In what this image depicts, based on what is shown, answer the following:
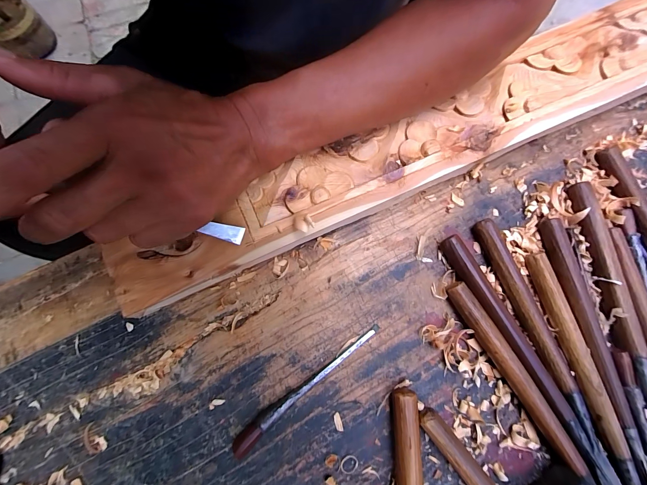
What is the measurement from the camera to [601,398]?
0.732 ft

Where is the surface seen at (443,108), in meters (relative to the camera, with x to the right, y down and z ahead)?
(0.113, -0.127, 0.267)

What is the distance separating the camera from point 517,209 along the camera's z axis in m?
0.271

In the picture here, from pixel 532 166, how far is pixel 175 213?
12.78 inches

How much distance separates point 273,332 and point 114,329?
0.446 ft

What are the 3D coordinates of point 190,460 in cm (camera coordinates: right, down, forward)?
(-10.3, 17.0, 22.1)

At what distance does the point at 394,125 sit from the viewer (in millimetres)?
260

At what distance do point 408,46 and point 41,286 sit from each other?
36.4cm

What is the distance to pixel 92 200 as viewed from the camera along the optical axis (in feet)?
0.478

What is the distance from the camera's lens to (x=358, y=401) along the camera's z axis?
9.13 inches

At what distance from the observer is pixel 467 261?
24.2 centimetres

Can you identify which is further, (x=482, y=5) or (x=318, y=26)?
(x=318, y=26)

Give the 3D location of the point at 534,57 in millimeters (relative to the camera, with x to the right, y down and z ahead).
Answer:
(212, -186, 283)

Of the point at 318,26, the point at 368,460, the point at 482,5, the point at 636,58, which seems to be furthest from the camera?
the point at 636,58

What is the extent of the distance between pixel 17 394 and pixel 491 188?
44.8 centimetres

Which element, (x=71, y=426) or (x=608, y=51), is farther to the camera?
(x=608, y=51)

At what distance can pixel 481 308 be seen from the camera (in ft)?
0.770

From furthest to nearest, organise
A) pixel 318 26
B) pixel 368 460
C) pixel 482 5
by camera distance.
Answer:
pixel 318 26
pixel 368 460
pixel 482 5

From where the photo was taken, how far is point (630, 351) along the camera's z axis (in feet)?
0.762

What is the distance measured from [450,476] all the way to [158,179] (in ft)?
0.970

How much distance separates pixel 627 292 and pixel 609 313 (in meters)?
0.022

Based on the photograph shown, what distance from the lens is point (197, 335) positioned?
24.2cm

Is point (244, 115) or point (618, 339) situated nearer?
point (244, 115)
